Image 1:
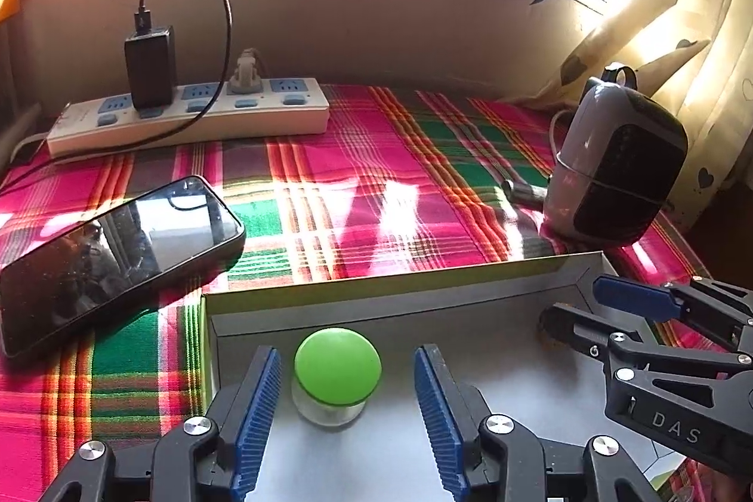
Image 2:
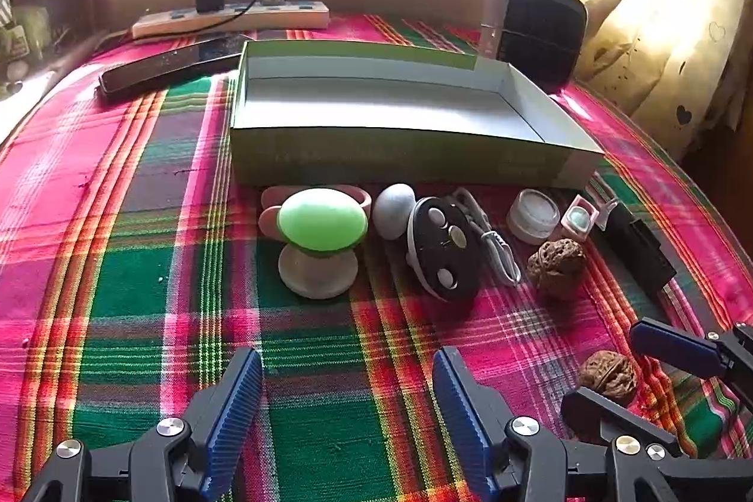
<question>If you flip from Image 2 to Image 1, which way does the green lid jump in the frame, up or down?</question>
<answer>Down</answer>
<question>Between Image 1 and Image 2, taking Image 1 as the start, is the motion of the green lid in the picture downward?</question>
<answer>No</answer>
